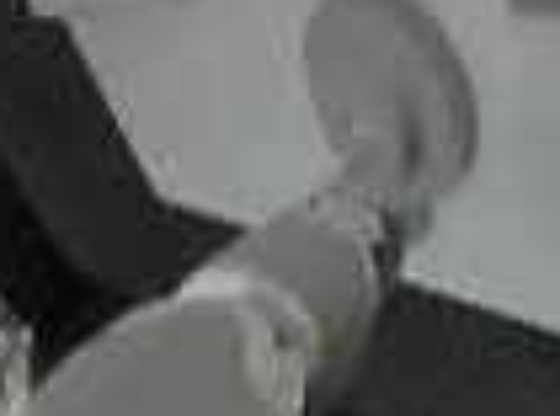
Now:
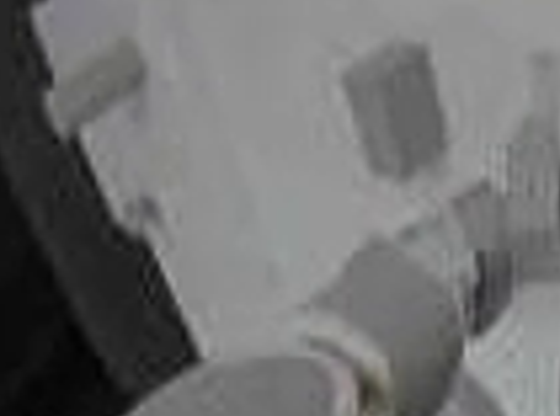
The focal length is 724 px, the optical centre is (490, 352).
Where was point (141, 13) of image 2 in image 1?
out of view
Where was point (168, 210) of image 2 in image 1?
out of view
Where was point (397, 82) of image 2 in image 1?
out of view
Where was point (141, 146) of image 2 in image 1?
out of view
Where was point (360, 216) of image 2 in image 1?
out of view
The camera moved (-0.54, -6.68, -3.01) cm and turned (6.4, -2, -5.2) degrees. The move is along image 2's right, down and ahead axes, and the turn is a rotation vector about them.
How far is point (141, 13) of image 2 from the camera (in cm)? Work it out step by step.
In image 1: out of view, so can't triangulate
Estimated depth: about 22.6 cm
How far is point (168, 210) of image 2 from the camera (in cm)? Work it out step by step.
In image 1: out of view, so can't triangulate
Estimated depth: about 29.8 cm
